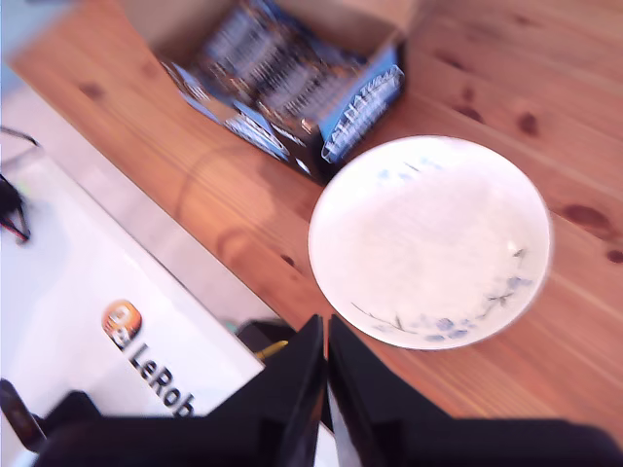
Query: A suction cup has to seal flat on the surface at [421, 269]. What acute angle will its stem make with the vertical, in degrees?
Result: 1
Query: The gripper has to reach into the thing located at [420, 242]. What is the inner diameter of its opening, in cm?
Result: 17.9
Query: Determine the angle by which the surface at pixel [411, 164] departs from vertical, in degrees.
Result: 41
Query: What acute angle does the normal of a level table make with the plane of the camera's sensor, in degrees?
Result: 62
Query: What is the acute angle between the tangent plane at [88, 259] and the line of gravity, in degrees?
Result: 88
